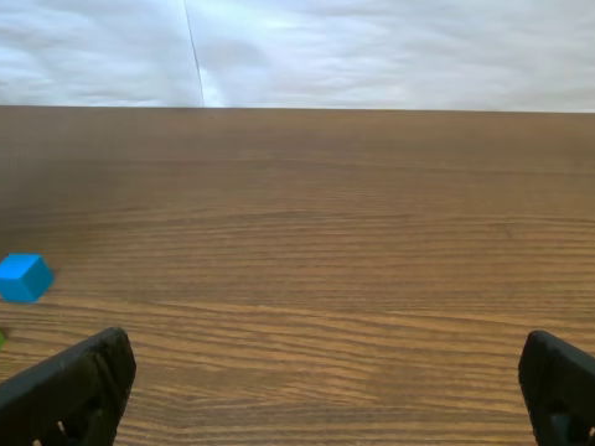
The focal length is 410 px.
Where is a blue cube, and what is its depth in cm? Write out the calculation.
Location: (21, 278)
Opposite edges: (2, 297), (41, 259)
Span in the image = √((41 − 2)² + (297 − 259)²) = 54 px
True span ≈ 4.0 cm
Distance = focal length × true span ÷ span in the image = 410 × 4.0 ÷ 54 = 30.4 cm
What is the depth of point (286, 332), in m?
0.288
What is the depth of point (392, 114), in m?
0.580
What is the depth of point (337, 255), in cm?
35.0
